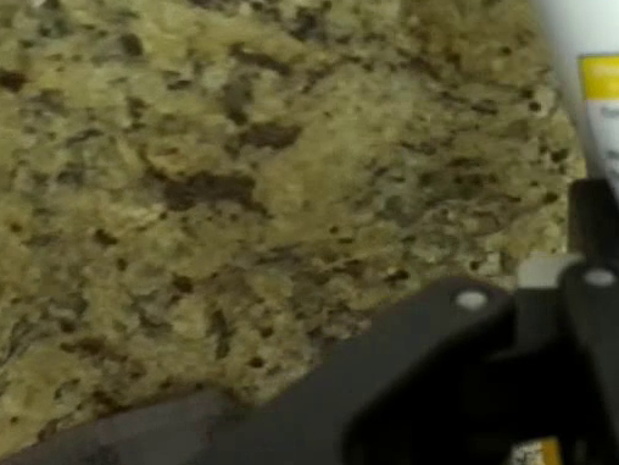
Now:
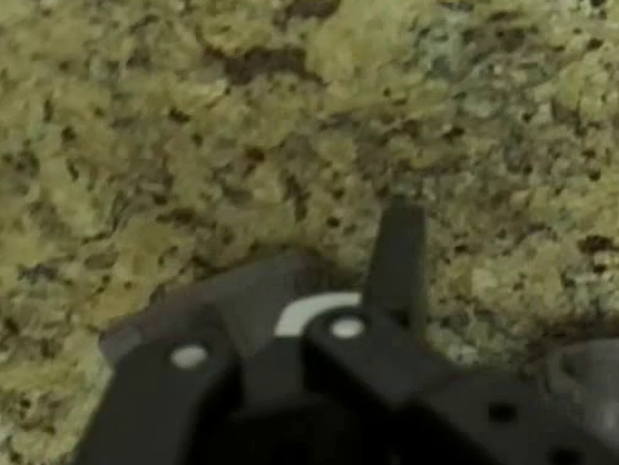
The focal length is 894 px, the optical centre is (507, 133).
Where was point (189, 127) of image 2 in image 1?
[114, 250]
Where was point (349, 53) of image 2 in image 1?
[300, 186]
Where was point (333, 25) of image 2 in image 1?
[287, 156]
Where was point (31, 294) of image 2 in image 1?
out of view
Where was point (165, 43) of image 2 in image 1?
[103, 160]
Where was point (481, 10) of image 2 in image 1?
[443, 155]
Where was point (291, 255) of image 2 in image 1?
[208, 396]
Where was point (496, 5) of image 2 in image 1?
[458, 151]
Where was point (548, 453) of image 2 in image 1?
on the gripper
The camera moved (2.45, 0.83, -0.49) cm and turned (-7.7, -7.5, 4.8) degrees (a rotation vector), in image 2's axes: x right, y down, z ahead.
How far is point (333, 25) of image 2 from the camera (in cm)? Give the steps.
Same point in image 1: (287, 156)
Lens distortion: small
With the camera's turn undone = (287, 156) rotated by (7.7, 7.5, -4.8) degrees = (405, 49)
Shift in x = 405 − 333 = 72 px
Pixels from centre = 405 − 507 = -102 px
Depth = (focal length × move right − pixels from centre × move ahead) ÷ shift = (894 × 2.45 − (-102) × (-0.49)) ÷ 72 = (2190.3 − 49.98) ÷ 72 = 2140.32 ÷ 72 = 29.7 cm
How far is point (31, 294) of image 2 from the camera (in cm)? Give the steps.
Same point in image 1: out of view, so can't triangulate
Depth by eye ≈ 33.2 cm
